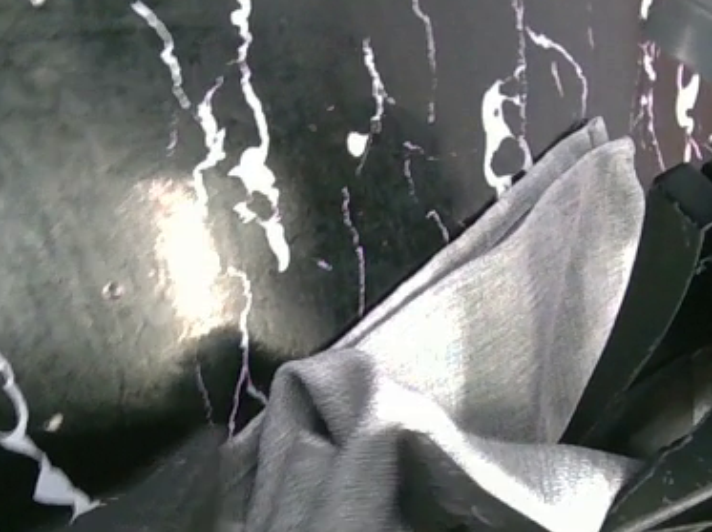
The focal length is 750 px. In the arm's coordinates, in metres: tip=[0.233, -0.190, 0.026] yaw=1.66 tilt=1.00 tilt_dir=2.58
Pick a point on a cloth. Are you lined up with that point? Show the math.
Cloth: pixel (466, 368)
Spot straight below the gripper: (273, 435)
Offset right in the image ≈ 0.072 m
Offset up in the image ≈ 0.008 m
Image right, in the arm's axes = (cos(yaw), sin(yaw)) = (cos(1.66), sin(1.66)) = (-0.089, 0.996)
Image up, in the arm's axes = (-sin(yaw), cos(yaw)) = (-0.996, -0.089)
Move = offset right × image right + offset up × image up = 0.072 × (-0.089, 0.996) + 0.008 × (-0.996, -0.089) = (-0.014, 0.071) m
Goal = tip + move = (0.233, -0.190) + (-0.014, 0.071) = (0.219, -0.119) m
Length of the move = √((-0.014)² + 0.071²) = 0.072 m
Lined up (within 0.02 m)? 0.072 ≥ 0.02, so no
